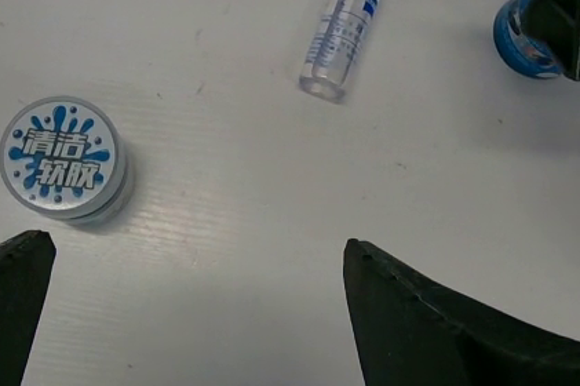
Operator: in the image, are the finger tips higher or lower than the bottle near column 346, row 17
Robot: The finger tips are lower in the image.
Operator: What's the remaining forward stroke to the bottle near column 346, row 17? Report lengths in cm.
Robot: Estimated 21.9 centimetres.
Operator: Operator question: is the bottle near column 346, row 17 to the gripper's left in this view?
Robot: no
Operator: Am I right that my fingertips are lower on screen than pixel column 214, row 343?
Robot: No.
